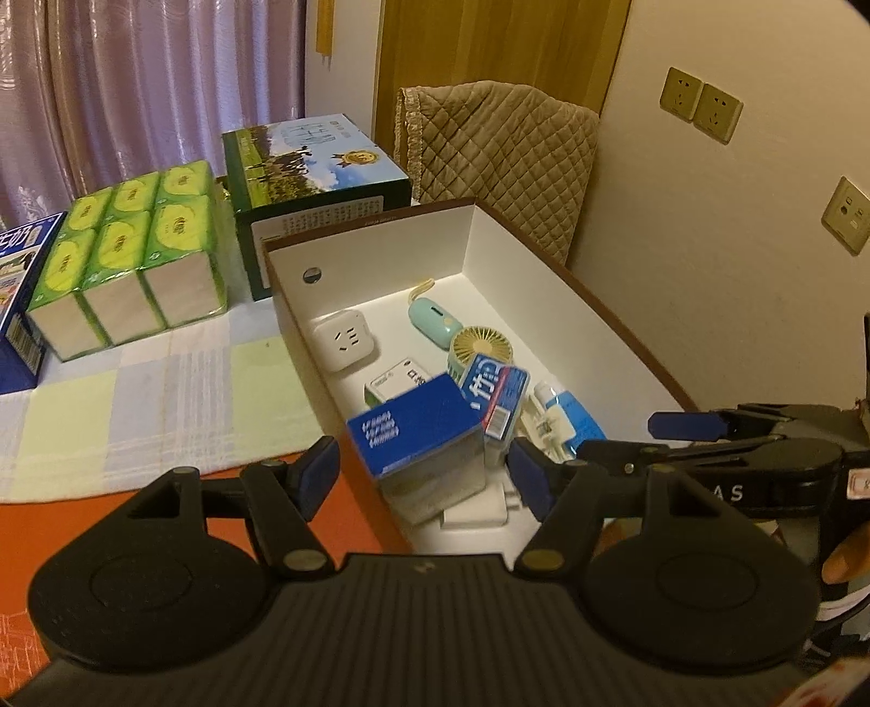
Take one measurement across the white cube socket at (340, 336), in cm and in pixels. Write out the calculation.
Physical span ≈ 5.3 cm
Edges: (331, 313), (352, 365)
Span in pixels = √((352 - 331)² + (365 - 313)²) = 56 px
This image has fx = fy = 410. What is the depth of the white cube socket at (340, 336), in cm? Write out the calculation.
Distance = focal length · physical span / span in pixels = 410 · 5.3 / 56 = 38.8 cm
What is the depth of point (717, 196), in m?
0.544
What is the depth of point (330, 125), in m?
0.523
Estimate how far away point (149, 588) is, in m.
0.044
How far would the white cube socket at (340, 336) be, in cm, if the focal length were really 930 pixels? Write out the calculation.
Distance = focal length · physical span / span in pixels = 930 · 5.3 / 56 = 88.0 cm
